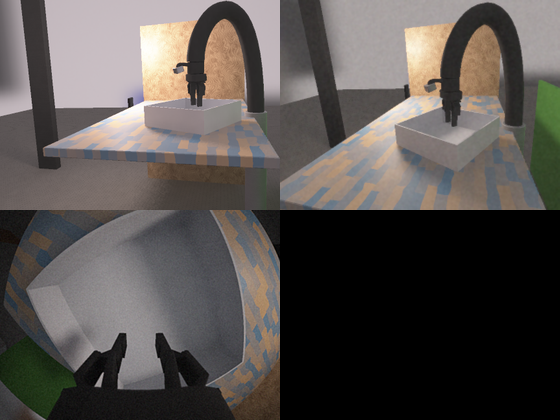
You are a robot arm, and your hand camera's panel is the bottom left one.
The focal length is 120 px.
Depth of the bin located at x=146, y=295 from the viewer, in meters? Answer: 0.203 m, roughly.
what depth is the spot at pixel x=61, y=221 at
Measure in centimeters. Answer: Looks like 15.5 cm.
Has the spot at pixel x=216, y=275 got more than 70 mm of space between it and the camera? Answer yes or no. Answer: yes
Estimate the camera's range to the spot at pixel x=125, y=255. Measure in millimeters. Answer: The camera is 182 mm from the spot at pixel x=125, y=255.
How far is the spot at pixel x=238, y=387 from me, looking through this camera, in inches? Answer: Roughly 12.4 in.
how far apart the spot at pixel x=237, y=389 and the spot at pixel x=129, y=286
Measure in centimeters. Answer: About 58.4 cm, straight-line.
